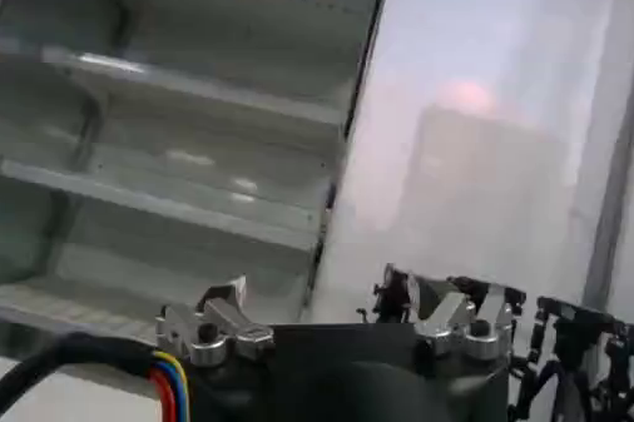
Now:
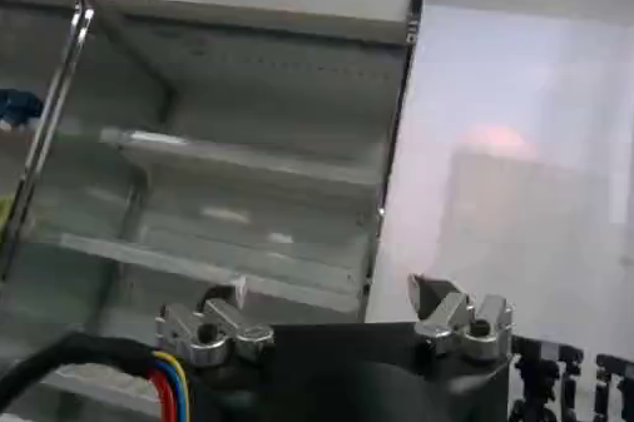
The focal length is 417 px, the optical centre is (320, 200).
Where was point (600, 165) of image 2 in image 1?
[560, 122]
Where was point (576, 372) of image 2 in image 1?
[518, 312]
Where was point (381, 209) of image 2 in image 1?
[346, 149]
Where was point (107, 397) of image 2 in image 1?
[57, 330]
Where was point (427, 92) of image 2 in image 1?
[400, 35]
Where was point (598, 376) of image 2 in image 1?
[537, 316]
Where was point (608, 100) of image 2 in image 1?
[574, 57]
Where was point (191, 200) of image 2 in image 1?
[147, 134]
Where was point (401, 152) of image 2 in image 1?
[369, 96]
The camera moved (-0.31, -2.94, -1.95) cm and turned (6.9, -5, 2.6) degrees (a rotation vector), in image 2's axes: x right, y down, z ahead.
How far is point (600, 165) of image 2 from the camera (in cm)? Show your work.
In image 1: (560, 122)
Lens distortion: small
Without the rotation = (560, 122) rotated by (-6.9, 5, -2.6) degrees = (604, 158)
Parallax in y = 158 − 165 = -7 px, too small to triangulate
Depth ≈ 163.9 cm
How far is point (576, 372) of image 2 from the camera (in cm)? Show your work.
In image 1: (518, 312)
Lens distortion: small
Without the rotation = (518, 312) rotated by (-6.9, 5, -2.6) degrees = (581, 364)
Parallax in y = 364 − 372 = -8 px, too small to triangulate
Depth ≈ 118.6 cm
